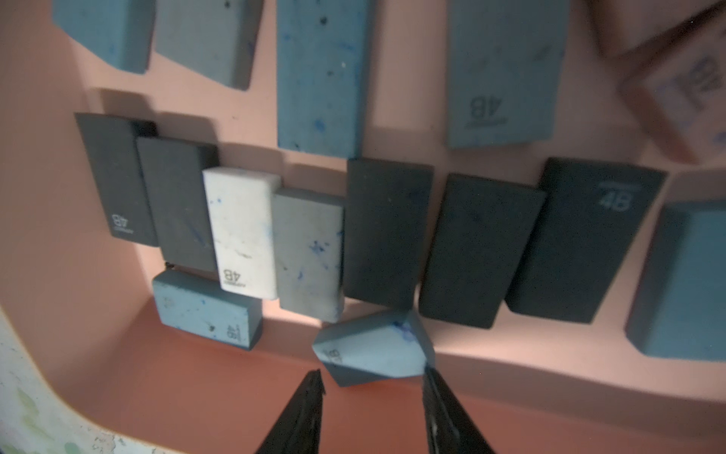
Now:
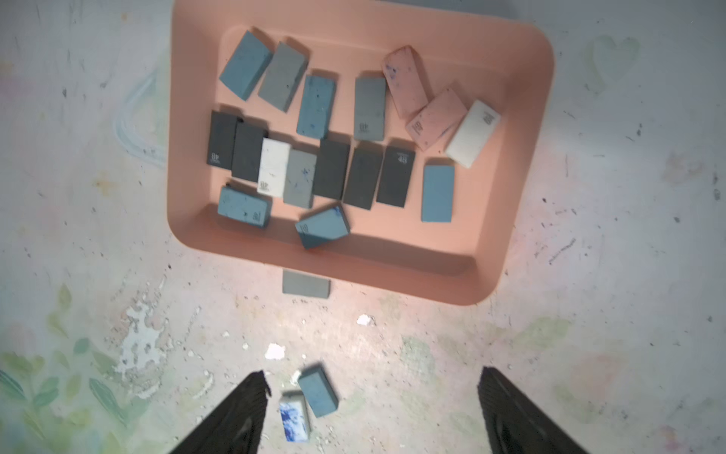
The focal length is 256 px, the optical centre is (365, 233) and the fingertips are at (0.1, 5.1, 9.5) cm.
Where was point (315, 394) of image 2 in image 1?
out of view
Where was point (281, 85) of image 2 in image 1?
[212, 6]
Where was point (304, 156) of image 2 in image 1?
[308, 212]
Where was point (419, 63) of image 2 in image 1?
out of view
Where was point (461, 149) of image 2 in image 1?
out of view
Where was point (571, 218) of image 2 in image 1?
out of view
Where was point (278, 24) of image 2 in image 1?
out of view
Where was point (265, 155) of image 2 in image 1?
[218, 212]
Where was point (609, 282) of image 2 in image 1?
out of view
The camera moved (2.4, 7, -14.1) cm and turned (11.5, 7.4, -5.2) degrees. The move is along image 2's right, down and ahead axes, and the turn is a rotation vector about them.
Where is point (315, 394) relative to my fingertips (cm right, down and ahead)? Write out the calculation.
Match in image 1: out of view, so can't triangulate
Depth ≈ 26.0 cm
Right of the camera ≈ -5.1 cm
Down from the camera ≈ 15.2 cm
Offset = (right, down, depth) − fingertips = (-5.1, 15.2, 26.0) − (0.1, 5.1, 9.5) = (-5.2, 10.1, 16.5) cm
Is that point where the fingertips would close? no
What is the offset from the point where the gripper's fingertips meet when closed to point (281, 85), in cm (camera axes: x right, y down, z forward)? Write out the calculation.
Match in image 1: (212, 6)
Lens distortion: small
Corrected for the turn = (212, 6) rotated by (-11.5, -7.4, 5.2) degrees = (209, 59)
Parallax in x = 209 − 281 = -72 px
Pixels from centre = 209 − 365 = -156 px
Depth = (focal length × move right − pixels from centre × move ahead) ÷ parallax = (256 × 2.4 − (-156) × (-14.1)) ÷ (-72) = (614.4 − 2199.6) ÷ (-72) = -1585.2 ÷ (-72) = 22.0 cm
Right of the camera ≈ -7.3 cm
Down from the camera ≈ -11.9 cm
Offset = (right, down, depth) − fingertips = (-7.3, -11.9, 22.0) − (0.1, 5.1, 9.5) = (-7.4, -17.0, 12.5) cm
Is that point where the fingertips would close? no
